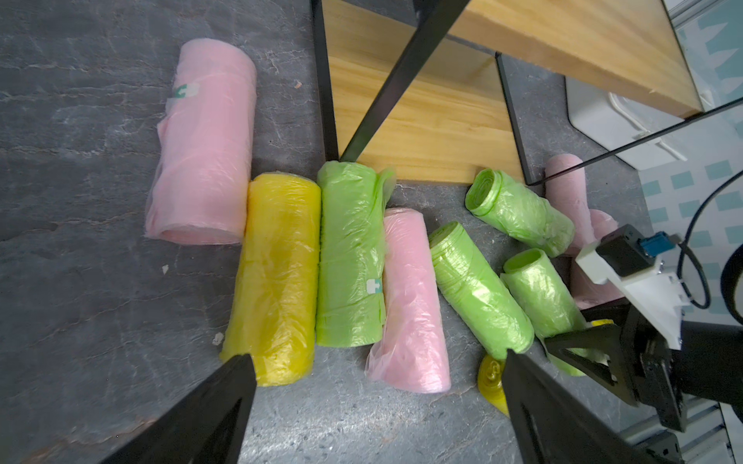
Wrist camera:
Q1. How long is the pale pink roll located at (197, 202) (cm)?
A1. approximately 13.9 centimeters

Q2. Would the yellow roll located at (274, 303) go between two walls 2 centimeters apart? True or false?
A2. false

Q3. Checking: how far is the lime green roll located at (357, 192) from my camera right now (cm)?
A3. approximately 20.6 centimeters

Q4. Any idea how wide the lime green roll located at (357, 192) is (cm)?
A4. approximately 5.0 centimeters

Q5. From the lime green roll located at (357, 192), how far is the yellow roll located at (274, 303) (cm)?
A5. approximately 9.6 centimeters

